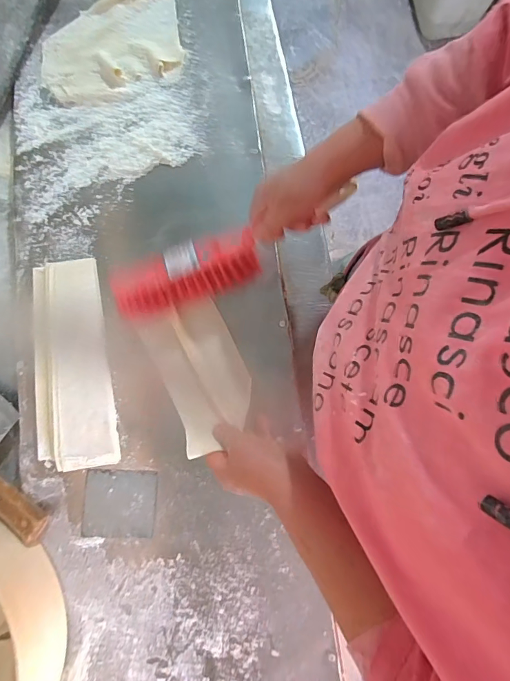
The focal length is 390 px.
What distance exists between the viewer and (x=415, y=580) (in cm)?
21.2

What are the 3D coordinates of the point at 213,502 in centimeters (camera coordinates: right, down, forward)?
(-4.9, 18.4, 48.3)

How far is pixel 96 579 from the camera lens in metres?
0.485

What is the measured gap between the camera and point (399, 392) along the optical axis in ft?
0.752

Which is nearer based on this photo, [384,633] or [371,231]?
[384,633]

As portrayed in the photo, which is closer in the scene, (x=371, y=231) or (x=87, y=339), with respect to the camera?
(x=87, y=339)

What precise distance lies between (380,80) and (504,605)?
1879mm

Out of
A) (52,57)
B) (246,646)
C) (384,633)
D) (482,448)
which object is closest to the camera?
(482,448)

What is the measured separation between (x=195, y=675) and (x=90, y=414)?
0.308m

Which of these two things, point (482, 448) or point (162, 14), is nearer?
point (482, 448)

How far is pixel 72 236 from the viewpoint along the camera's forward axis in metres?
0.519

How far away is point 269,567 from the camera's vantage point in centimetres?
48.0

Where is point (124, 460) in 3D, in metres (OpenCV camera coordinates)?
(-0.158, 0.140, 0.491)

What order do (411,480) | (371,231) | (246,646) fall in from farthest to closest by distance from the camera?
(371,231), (246,646), (411,480)

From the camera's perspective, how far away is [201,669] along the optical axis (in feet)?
1.557

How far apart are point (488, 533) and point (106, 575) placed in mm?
454

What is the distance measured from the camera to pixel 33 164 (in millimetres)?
531

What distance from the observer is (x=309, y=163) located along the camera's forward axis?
37.6 centimetres

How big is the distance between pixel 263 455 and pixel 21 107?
0.592 m

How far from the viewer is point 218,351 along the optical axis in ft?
1.595

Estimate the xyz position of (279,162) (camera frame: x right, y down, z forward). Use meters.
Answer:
(0.035, -0.263, 0.553)

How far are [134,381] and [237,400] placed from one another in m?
0.139

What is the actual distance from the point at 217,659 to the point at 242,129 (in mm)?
649
